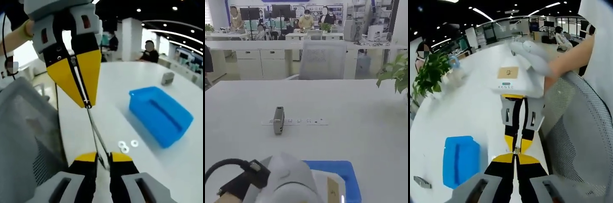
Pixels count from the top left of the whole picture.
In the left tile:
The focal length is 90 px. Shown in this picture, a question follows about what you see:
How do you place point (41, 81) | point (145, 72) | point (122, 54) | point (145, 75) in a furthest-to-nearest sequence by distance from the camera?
1. point (122, 54)
2. point (41, 81)
3. point (145, 72)
4. point (145, 75)

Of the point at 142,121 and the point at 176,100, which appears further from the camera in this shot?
the point at 176,100

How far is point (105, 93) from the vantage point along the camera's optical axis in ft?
1.067

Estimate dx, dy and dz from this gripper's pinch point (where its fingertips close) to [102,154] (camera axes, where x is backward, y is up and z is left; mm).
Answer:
(-29, -29, 6)

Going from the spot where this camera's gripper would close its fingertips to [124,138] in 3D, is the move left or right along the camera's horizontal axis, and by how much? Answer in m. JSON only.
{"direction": "right", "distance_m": 0.042}

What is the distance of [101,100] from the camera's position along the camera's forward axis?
29.2cm

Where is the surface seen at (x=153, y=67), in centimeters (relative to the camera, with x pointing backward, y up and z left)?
(-74.3, 35.3, -52.0)

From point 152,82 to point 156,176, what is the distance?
1.463 ft

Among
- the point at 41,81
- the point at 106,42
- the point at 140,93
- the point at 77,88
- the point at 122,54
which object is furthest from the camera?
the point at 122,54

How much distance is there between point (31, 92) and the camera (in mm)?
176

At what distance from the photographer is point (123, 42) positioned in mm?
3347

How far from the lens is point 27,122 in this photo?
137 millimetres

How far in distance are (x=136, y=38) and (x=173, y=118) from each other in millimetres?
4023

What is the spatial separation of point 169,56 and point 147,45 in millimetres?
4309

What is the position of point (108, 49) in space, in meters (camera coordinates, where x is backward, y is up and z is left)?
(-2.114, 1.415, -0.191)

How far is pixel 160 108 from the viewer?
0.791 feet

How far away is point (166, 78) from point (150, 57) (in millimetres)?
1744

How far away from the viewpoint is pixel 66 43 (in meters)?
2.967

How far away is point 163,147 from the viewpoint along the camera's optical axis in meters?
0.143

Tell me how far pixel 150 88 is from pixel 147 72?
386mm

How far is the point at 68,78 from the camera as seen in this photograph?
69mm

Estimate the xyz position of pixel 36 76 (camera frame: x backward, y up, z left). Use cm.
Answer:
(-323.9, 120.1, 297.2)

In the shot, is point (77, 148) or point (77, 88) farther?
point (77, 148)

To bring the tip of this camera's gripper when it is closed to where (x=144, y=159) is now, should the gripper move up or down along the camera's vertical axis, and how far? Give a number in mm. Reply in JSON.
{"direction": "down", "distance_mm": 40}

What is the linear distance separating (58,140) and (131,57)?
3.975 metres

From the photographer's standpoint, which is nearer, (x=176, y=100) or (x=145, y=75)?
(x=176, y=100)

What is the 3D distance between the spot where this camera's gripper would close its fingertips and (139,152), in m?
0.081
